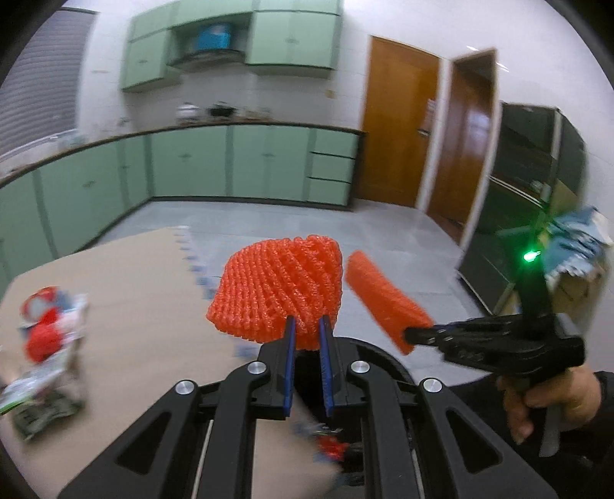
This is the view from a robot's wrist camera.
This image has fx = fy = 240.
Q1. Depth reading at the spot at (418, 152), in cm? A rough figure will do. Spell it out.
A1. two hundred thirty-one centimetres

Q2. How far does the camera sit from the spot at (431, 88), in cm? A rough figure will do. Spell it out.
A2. one hundred eighty-six centimetres

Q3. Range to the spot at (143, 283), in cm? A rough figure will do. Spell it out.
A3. thirty-two centimetres

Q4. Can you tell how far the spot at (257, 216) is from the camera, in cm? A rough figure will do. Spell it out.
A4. one hundred eighty-eight centimetres

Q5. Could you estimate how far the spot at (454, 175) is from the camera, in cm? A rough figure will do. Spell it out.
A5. two hundred thirteen centimetres

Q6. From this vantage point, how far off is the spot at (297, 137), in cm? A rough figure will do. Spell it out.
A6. one hundred eighty-one centimetres

